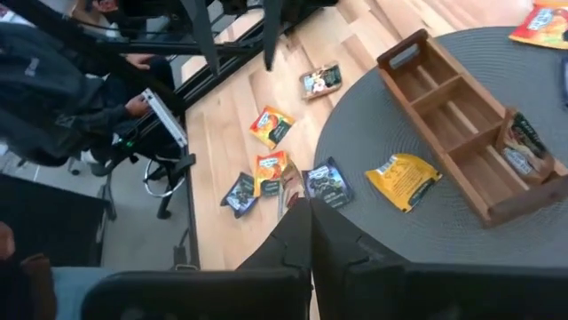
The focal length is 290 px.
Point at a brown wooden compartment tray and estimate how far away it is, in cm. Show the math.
Pixel: (458, 116)
Edges: (410, 35), (534, 210)
Size in pixels = sqrt((534 - 410)^2 + (210 - 35)^2) = 214 px
True size ≈ 24.5 cm
Distance = focal length * true size / size in pixels = 290 * 24.5 / 214 = 33.2 cm
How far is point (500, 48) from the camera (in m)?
0.37
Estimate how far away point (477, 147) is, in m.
0.32
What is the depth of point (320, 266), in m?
0.08
